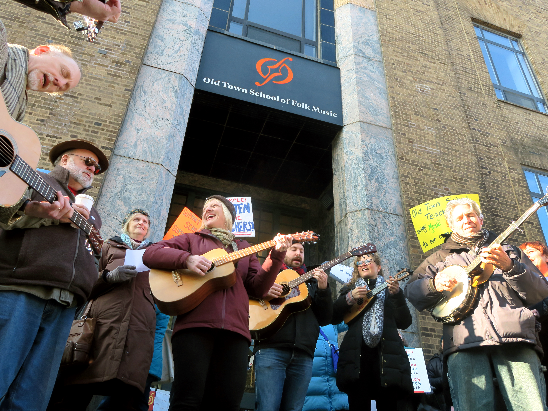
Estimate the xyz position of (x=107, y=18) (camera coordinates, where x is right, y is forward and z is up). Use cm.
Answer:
(-103, 257, 116)

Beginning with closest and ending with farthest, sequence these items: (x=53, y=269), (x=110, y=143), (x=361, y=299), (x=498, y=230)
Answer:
(x=53, y=269), (x=361, y=299), (x=110, y=143), (x=498, y=230)

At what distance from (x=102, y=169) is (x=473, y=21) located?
11.4 meters

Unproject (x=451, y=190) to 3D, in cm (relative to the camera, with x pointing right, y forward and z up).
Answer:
(338, 795, 28)

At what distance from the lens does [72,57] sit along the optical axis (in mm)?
3001

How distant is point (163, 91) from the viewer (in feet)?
23.4

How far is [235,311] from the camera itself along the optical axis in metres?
2.76

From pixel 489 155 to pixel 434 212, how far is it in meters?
2.96

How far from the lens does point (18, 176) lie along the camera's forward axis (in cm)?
227

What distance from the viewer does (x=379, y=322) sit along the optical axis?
4.03 metres

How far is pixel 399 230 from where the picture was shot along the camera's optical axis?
7177 millimetres

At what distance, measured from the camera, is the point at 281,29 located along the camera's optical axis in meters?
9.60

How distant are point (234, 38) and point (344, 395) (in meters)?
7.01

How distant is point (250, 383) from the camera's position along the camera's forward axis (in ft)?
23.3

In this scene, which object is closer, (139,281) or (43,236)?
(43,236)

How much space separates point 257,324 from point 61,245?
5.77 ft

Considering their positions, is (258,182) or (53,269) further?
(258,182)

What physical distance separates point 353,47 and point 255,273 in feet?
23.9

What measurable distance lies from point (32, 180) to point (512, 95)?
1110 cm

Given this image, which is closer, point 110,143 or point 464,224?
point 464,224

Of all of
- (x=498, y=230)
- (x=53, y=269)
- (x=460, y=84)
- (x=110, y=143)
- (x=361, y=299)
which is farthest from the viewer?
(x=460, y=84)

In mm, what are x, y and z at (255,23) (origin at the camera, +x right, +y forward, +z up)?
(-416, 9425, 4139)

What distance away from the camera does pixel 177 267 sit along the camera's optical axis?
2810mm
